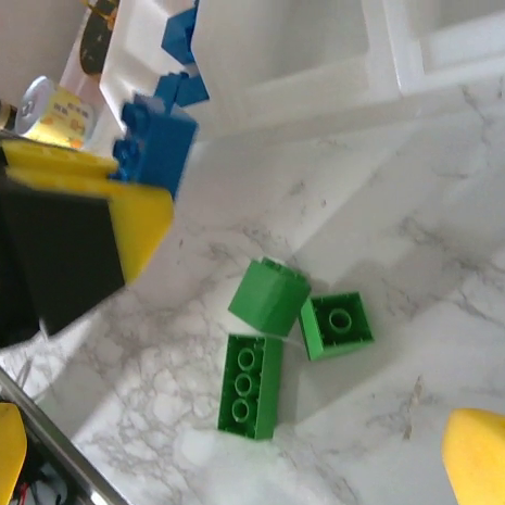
To move the view from the green lego near (254, 357) over to the blue lego near (152, 151), should the frame pan right or left?
(A) right (B) left
Answer: B
Scanning the photo from right to left, which object comes up first: the green lego near (254, 357) or the green brick near (333, 320)?
(A) the green brick (B) the green lego
Answer: A
Would a robot that believes the green brick near (333, 320) is further right than the blue lego near (152, 151) in this view be mistaken?
(A) no (B) yes
Answer: A
Would a student be correct in claiming the camera is closer to the green brick near (333, 320) than to the blue lego near (152, 151)?
(A) yes (B) no
Answer: B
